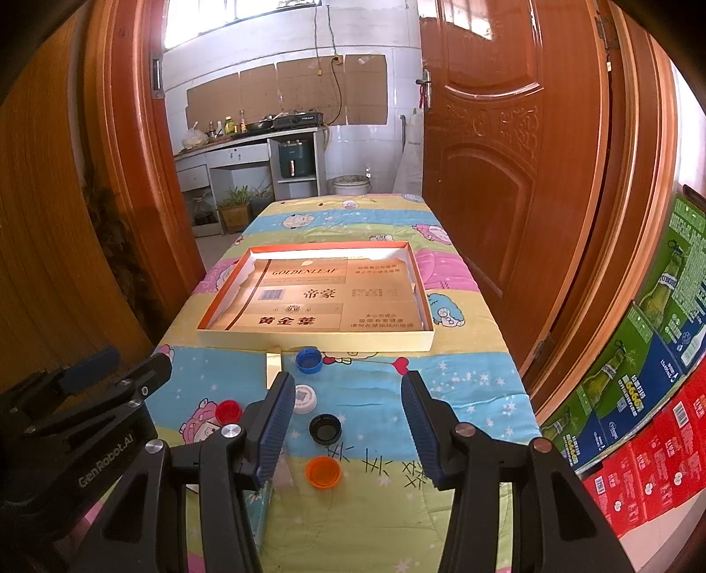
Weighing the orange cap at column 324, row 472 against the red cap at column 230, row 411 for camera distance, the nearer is the orange cap.
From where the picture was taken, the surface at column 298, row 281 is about four hundred forty-three millimetres away.
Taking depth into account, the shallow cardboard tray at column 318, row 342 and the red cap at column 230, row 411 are one hundred thirty millimetres apart.
